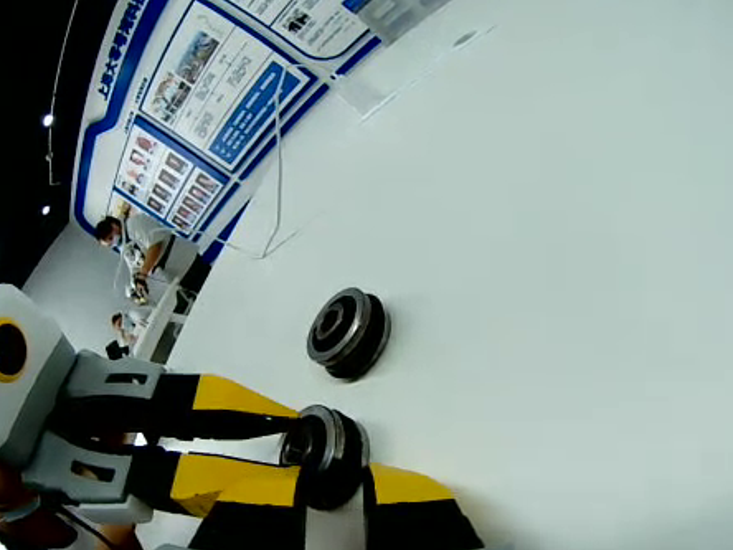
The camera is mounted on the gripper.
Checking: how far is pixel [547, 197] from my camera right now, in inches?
5.3
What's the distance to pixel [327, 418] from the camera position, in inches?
5.1
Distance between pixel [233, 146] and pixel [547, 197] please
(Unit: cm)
278.5
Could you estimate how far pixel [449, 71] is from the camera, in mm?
332
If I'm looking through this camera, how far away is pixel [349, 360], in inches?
6.1
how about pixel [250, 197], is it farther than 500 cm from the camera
no
